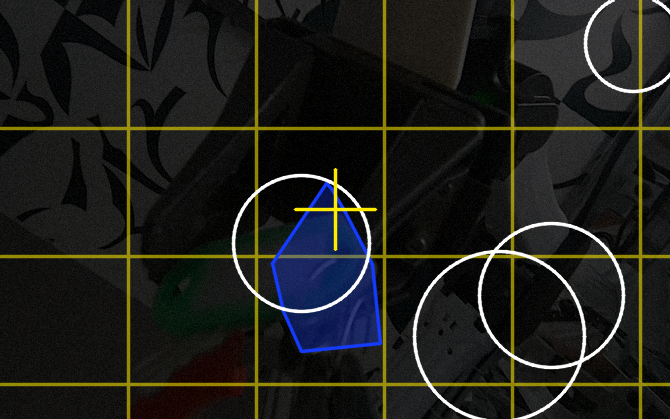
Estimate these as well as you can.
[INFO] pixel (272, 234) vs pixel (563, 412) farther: pixel (563, 412)
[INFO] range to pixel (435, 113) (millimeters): 127
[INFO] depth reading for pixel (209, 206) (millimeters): 120
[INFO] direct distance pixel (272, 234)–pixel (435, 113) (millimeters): 61
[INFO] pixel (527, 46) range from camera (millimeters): 669
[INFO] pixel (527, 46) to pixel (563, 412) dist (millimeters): 981
